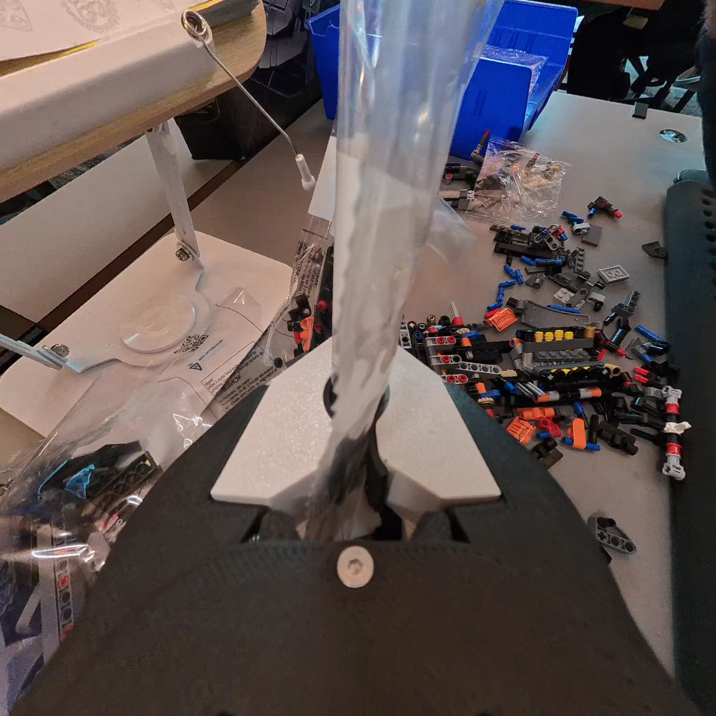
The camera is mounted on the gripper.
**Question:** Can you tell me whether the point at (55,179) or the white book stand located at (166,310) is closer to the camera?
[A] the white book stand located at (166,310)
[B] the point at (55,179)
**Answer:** A

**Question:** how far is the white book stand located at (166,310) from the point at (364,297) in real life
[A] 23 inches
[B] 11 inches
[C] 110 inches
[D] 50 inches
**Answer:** B

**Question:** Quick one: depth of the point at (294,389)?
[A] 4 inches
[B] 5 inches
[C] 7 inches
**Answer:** A

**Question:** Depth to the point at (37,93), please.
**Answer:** 4 inches.

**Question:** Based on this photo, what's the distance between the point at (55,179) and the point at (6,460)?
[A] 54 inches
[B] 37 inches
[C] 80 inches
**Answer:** A

